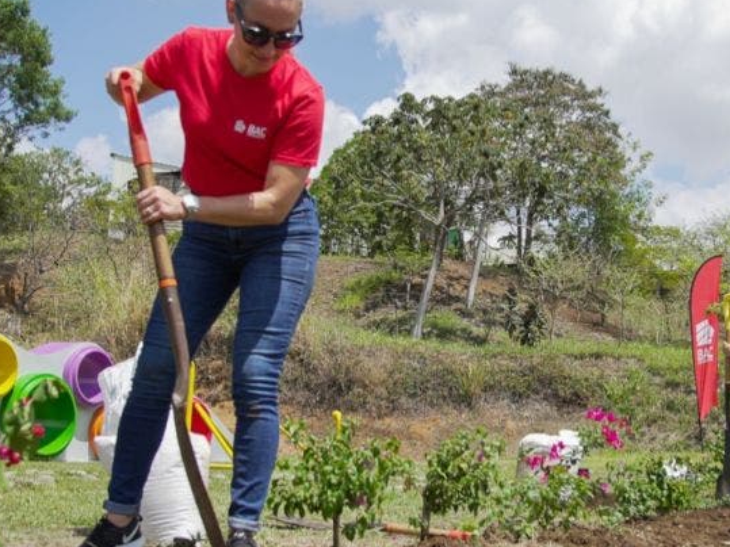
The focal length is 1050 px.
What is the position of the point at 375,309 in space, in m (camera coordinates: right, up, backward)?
(0.31, -1.06, -30.86)

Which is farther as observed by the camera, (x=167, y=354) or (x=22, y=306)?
(x=22, y=306)

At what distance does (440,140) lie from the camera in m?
28.0

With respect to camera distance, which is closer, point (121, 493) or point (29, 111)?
point (121, 493)

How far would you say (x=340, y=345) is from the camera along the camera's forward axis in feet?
64.1

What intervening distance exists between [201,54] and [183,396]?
104 centimetres

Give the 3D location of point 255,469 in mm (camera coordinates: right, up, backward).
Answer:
(-323, -576, -3076)

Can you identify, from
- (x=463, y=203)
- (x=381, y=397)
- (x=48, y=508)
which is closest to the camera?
(x=48, y=508)

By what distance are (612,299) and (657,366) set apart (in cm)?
965

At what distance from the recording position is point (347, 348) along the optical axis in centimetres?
1960

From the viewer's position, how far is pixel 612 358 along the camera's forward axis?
21.5 m

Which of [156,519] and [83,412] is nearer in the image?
[156,519]

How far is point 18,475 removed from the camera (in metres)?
7.67

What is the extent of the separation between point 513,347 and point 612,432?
50.4 feet

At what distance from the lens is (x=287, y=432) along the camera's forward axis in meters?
3.85

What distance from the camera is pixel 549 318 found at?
29.8 meters

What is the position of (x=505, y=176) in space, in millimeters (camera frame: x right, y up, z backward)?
(3807, 2622, -28593)

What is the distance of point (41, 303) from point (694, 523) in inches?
802

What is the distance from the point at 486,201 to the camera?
1141 inches

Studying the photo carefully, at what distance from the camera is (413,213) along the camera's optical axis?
30627 millimetres

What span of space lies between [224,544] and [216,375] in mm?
16271

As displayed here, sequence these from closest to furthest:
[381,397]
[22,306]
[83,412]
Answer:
[83,412] → [381,397] → [22,306]

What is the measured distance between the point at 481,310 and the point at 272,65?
29.1 metres
